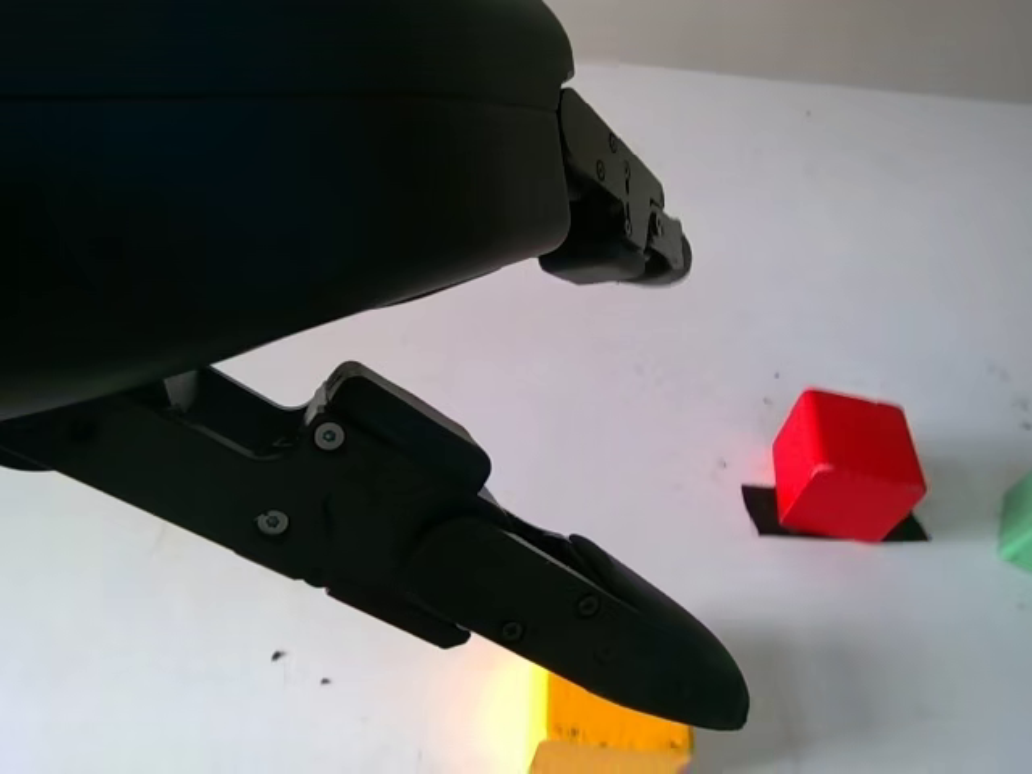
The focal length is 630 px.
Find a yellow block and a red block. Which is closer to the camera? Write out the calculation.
Yellow block: at (613, 732), depth ≈ 18.1 cm
Red block: at (847, 466), depth ≈ 25.7 cm
Comparison: 18.1 < 25.7
Answer: yellow block
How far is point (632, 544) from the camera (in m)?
0.284
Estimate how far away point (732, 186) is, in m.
0.458
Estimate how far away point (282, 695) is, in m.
0.227
